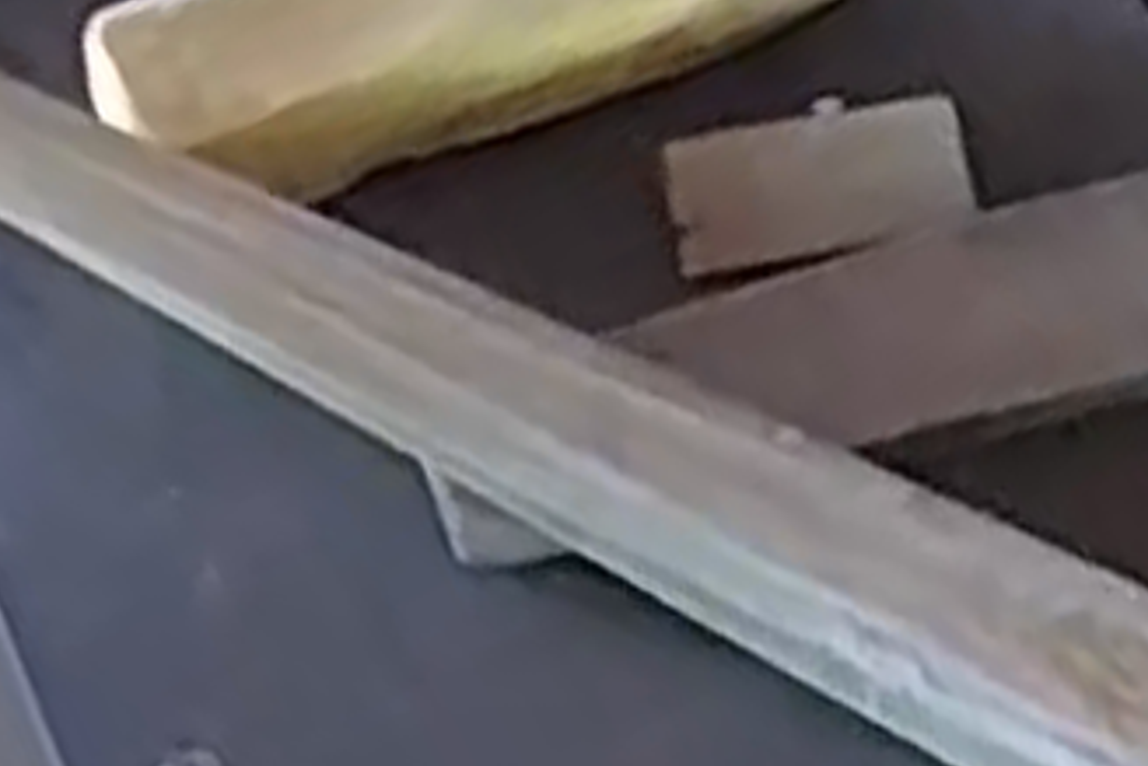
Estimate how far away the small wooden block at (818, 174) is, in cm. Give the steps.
Endpoints: (670, 218), (966, 143)
Physical size: about 7.2 cm
Size in the image = sqrt((966 - 670)^2 + (218 - 143)^2) = 305 px
Focal length: about 2700 px
Distance from the camera = focal length * physical size / size in the image = 2700 * 7.2 / 305 = 63.7 cm
